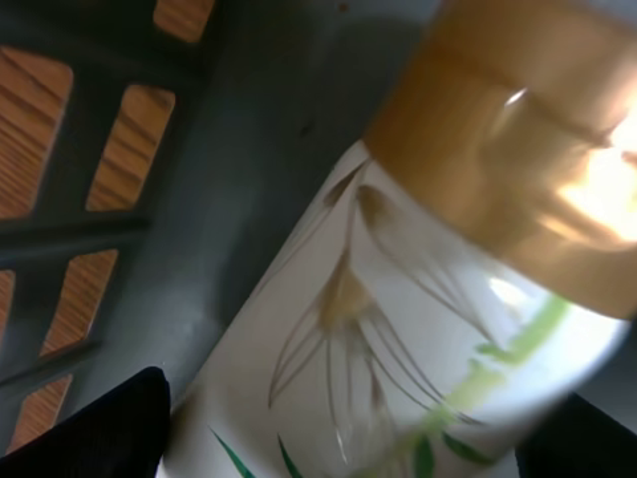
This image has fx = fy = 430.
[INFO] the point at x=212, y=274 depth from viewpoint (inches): 4
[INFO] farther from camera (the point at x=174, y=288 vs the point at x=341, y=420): point at x=174, y=288
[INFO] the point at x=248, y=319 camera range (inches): 3
